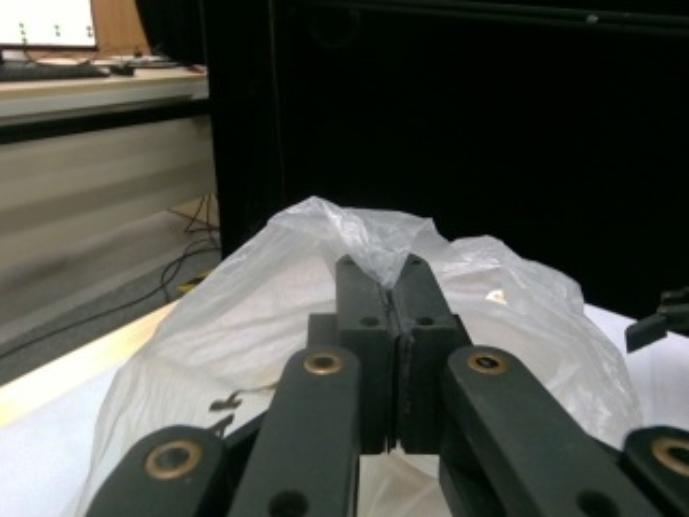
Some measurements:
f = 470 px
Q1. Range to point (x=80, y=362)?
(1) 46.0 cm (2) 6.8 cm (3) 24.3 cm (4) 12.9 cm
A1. 1

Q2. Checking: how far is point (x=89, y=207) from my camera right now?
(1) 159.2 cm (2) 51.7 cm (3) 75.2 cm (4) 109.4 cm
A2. 1

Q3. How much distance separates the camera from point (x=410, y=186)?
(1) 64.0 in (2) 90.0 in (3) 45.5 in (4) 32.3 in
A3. 1

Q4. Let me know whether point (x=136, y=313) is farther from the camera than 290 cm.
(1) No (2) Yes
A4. 1

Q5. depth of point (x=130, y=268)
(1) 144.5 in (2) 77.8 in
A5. 2

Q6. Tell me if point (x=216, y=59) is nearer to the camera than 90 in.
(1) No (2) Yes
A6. 2

